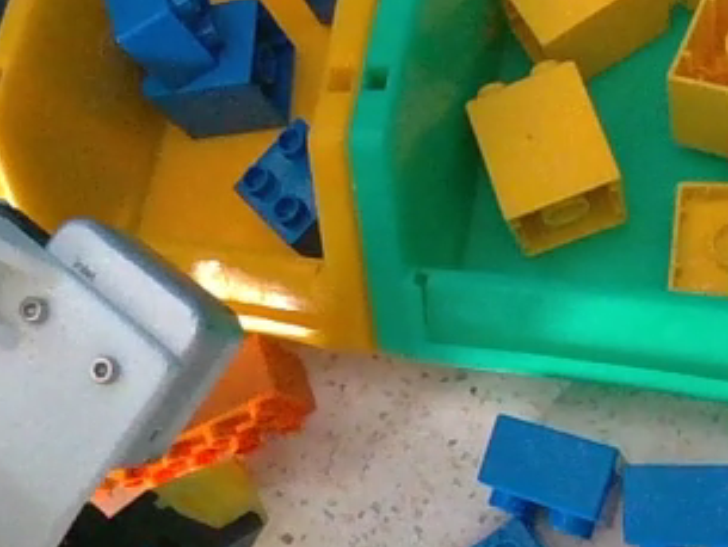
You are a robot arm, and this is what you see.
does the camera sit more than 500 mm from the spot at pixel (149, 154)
No.
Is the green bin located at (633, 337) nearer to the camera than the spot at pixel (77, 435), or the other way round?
spot at pixel (77, 435)
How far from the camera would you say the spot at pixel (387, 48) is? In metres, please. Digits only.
0.229
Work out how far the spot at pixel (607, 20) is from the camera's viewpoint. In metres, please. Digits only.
0.270
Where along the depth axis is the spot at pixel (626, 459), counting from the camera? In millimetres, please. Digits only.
257
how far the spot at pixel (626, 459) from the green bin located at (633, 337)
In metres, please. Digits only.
0.047
